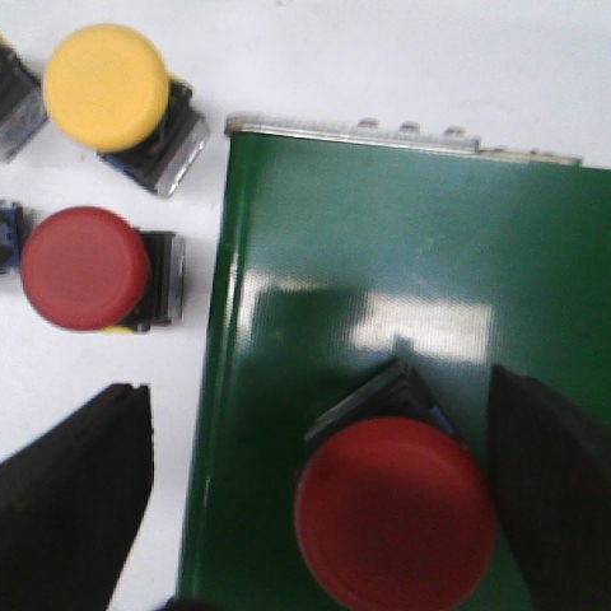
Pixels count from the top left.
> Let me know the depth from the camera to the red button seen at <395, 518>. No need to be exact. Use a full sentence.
In camera coordinates, the red button seen at <395, 518> has a depth of 12 cm.
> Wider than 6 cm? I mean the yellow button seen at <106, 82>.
no
